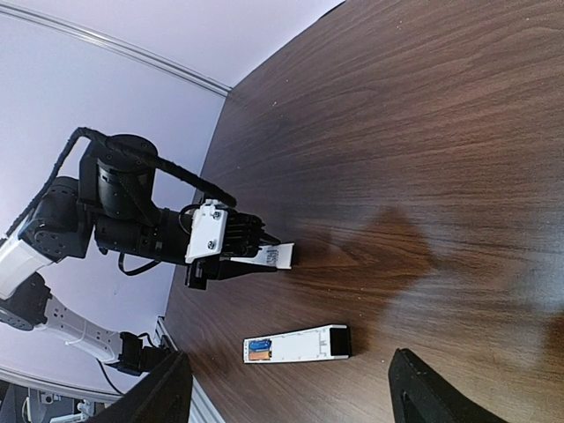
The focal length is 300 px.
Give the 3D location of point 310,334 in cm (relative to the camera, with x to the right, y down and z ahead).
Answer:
(2.1, 11.0, 24.9)

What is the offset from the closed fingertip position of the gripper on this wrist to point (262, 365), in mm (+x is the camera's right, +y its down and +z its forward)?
(-31, 133, 236)

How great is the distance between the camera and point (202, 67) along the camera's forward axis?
81.3cm

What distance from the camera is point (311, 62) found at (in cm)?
45.7

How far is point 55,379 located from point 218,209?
849 millimetres

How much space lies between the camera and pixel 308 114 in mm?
411

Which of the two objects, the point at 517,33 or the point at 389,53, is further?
the point at 389,53

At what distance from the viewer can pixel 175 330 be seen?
0.633 meters

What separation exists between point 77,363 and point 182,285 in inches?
17.29

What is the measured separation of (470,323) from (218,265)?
0.230 metres

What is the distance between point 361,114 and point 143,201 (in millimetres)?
245

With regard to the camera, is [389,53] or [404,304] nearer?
[404,304]

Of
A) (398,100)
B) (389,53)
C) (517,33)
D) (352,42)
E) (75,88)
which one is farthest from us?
(75,88)

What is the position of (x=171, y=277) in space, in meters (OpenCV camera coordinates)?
(-0.334, 0.195, 0.811)

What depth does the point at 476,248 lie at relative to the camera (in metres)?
0.174

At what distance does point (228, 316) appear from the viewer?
1.418ft

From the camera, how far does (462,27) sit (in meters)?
0.220

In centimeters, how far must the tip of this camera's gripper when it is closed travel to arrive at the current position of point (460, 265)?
14.9

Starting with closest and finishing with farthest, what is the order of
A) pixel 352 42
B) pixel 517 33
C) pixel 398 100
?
pixel 517 33
pixel 398 100
pixel 352 42

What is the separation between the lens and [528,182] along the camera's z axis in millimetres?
152

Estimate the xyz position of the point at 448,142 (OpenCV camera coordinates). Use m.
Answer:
(0.132, -0.055, 0.215)

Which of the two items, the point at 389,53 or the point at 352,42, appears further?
the point at 352,42

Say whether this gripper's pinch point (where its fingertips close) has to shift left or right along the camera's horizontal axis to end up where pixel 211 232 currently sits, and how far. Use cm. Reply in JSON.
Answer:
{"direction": "left", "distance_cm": 6.4}

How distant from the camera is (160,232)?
0.279 m

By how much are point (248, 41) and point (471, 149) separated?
632 mm

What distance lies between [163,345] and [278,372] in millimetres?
477

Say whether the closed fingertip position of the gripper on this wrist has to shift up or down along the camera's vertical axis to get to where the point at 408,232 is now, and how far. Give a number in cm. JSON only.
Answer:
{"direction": "up", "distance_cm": 3.7}
